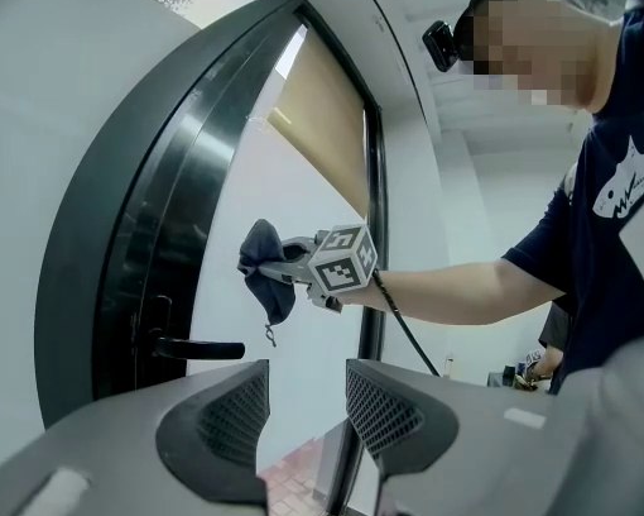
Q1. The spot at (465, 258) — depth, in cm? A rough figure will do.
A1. about 123 centimetres

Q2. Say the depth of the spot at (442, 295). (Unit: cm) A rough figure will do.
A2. about 25 centimetres

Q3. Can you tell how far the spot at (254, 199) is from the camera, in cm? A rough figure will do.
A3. about 36 centimetres

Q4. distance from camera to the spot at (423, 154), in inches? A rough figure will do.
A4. about 41 inches

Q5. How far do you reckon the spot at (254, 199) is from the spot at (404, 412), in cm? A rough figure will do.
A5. about 38 centimetres

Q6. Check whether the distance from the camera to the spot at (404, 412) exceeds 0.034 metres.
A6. yes

